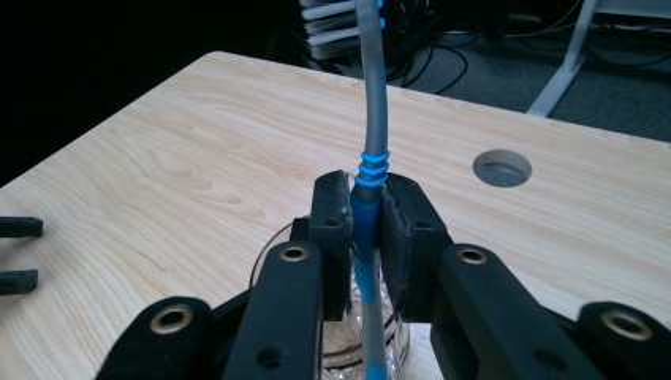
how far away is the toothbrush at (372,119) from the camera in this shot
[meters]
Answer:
~0.090 m
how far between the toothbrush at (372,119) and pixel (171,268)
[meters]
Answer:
~0.289 m
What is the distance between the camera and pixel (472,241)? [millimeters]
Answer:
~271 mm
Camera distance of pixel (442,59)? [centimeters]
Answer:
~169.8 cm
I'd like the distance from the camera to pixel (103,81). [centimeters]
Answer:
~83.3 cm
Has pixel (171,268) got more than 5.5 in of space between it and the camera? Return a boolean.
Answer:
true
